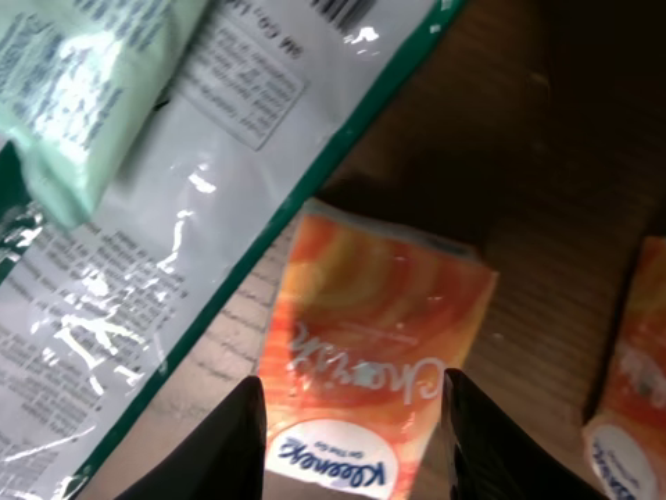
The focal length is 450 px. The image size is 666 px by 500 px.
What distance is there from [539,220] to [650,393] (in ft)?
0.17

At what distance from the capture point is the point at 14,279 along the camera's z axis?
0.430 feet

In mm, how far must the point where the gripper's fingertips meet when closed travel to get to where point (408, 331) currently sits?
27

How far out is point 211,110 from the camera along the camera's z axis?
116 millimetres

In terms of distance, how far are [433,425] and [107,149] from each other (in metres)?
0.11

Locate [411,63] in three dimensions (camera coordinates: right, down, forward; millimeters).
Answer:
(21, -49, 117)

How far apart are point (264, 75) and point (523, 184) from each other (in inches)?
3.07

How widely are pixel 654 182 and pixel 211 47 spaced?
0.13 m

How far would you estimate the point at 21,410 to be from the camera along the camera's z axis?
14.5 centimetres

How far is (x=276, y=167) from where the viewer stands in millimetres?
122

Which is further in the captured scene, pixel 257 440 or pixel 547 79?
pixel 547 79

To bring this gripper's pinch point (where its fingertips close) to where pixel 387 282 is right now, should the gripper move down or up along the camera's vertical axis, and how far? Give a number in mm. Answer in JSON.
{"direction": "up", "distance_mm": 27}

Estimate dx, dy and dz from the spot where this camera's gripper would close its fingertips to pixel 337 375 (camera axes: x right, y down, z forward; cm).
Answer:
(-0.1, -0.3, 1.9)

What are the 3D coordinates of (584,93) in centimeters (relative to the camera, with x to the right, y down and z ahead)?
(7.0, -4.3, 12.2)

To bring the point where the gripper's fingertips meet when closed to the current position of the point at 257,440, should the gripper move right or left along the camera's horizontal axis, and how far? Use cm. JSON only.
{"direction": "left", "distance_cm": 1.7}

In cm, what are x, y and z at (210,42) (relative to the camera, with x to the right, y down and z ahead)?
(-3.0, -5.1, 11.2)

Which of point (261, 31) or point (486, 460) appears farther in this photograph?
point (261, 31)

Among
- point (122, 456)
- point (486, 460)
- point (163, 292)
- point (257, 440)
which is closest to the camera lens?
point (486, 460)

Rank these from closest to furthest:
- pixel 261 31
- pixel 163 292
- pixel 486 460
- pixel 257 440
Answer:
1. pixel 486 460
2. pixel 257 440
3. pixel 261 31
4. pixel 163 292

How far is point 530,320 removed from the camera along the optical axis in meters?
0.14

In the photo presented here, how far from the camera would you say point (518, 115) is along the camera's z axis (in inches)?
4.89

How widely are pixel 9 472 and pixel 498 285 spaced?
0.17 m

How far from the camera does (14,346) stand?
0.14 metres

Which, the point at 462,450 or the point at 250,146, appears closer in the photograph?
the point at 462,450

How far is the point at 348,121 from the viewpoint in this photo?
12.0 centimetres

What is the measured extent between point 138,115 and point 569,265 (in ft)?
0.41

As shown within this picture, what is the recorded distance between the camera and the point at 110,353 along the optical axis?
5.45 inches
